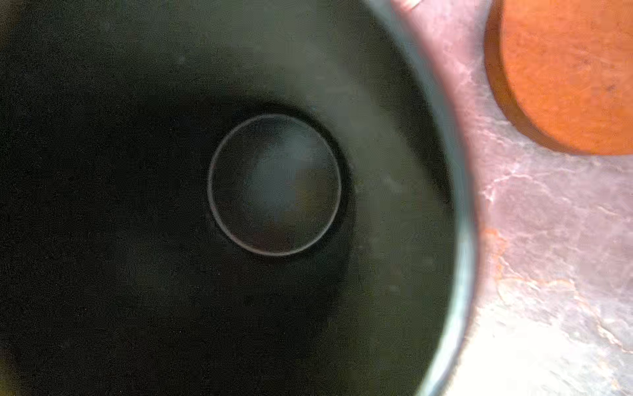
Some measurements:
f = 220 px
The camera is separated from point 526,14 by 99 mm.
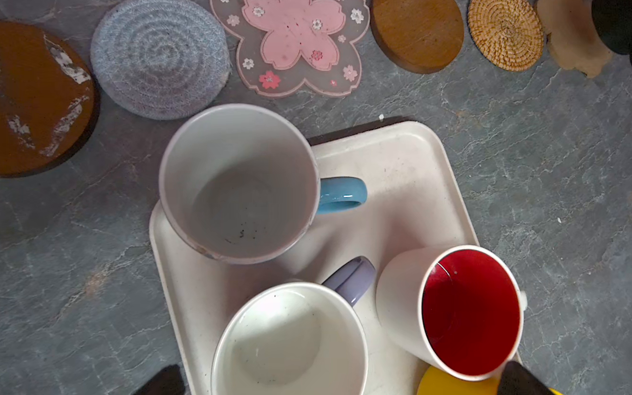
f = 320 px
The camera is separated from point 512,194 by 336 mm.
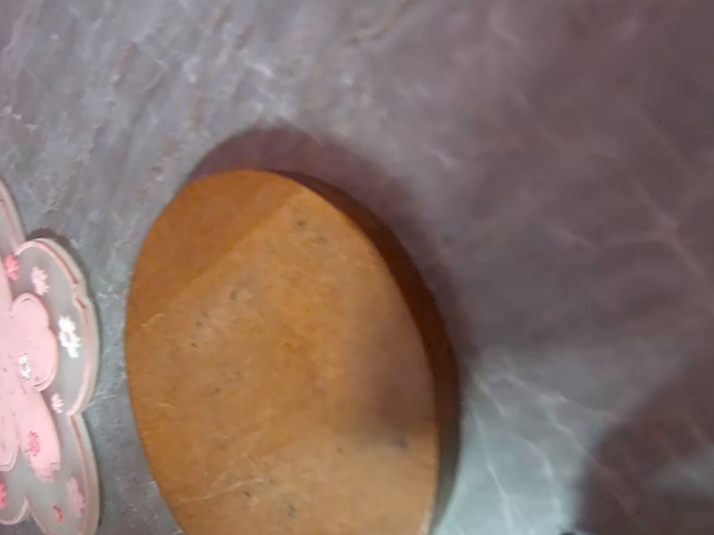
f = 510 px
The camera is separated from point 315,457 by 123 mm.
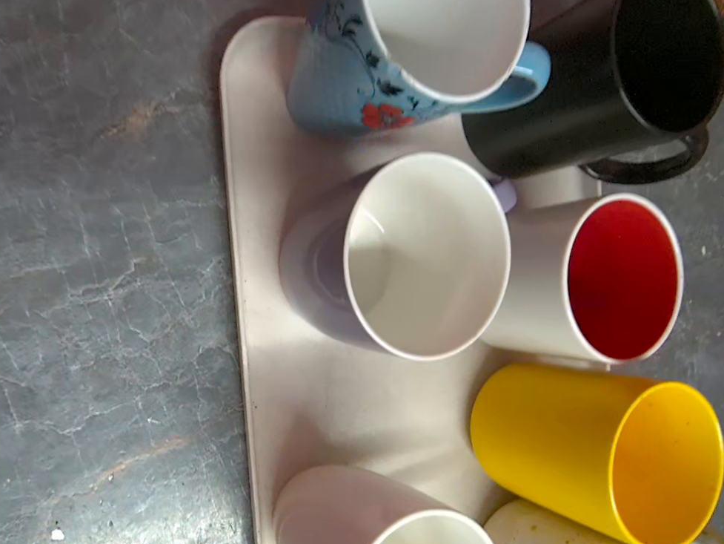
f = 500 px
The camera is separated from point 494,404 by 343 mm.
